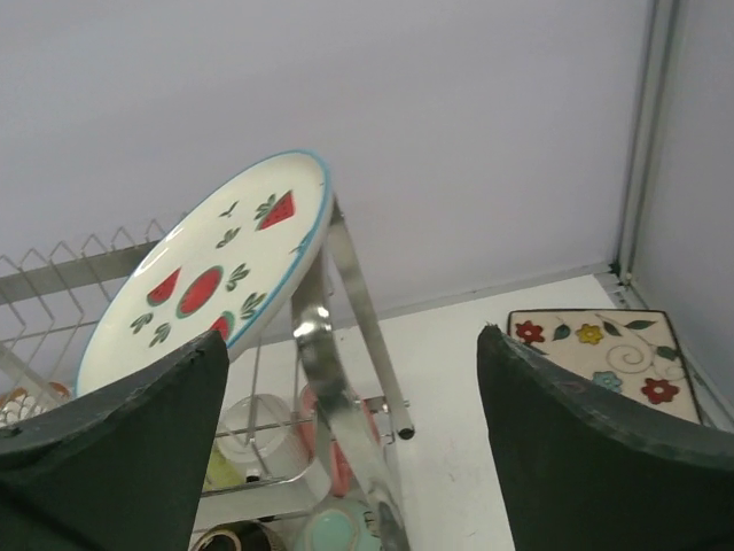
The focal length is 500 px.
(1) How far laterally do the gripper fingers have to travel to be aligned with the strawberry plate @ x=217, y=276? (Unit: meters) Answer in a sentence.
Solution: The side-to-side move that centers the gripper on the strawberry plate @ x=217, y=276 is 0.084 meters to the left.
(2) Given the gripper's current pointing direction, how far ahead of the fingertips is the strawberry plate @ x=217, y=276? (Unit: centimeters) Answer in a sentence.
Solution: Measured along the approach axis, the fingertips are short of the strawberry plate @ x=217, y=276 by 11.5 centimeters.
